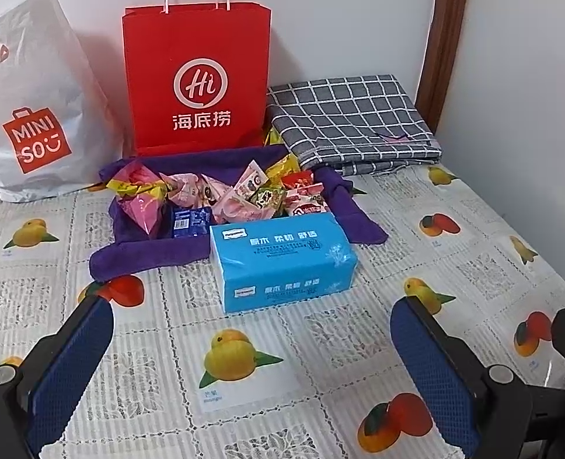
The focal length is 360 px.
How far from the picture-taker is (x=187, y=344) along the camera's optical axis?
1.160ft

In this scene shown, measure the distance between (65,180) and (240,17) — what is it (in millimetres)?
379

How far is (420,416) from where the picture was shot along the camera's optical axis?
310 millimetres

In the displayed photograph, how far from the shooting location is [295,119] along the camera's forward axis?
2.109 feet

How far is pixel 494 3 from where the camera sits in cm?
56.8

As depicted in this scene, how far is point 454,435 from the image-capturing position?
6.9 cm

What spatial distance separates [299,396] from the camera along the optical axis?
322 mm

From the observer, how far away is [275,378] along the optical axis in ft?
1.10

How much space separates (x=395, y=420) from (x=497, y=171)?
2.104ft

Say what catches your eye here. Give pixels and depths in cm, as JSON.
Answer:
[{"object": "folded grey checked cloth", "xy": [352, 124], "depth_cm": 67.5}, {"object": "red paper bag", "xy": [197, 80], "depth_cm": 50.8}, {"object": "white plastic shopping bag", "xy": [25, 109], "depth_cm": 39.1}, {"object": "blue tissue pack", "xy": [282, 267], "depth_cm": 37.8}, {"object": "purple cloth", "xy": [142, 255], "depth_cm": 40.9}, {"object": "fruit-print tablecloth", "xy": [258, 454], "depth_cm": 27.4}]

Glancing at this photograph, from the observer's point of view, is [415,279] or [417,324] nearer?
[417,324]

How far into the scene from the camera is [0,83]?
1.115ft

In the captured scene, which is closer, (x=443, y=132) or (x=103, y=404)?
(x=103, y=404)

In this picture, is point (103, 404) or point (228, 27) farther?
point (228, 27)

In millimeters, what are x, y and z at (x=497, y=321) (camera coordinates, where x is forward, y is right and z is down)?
(405, 286, 126)

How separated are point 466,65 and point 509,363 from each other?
0.67m

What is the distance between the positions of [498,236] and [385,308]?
0.28 metres

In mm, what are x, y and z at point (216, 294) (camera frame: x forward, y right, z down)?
(411, -76, 77)
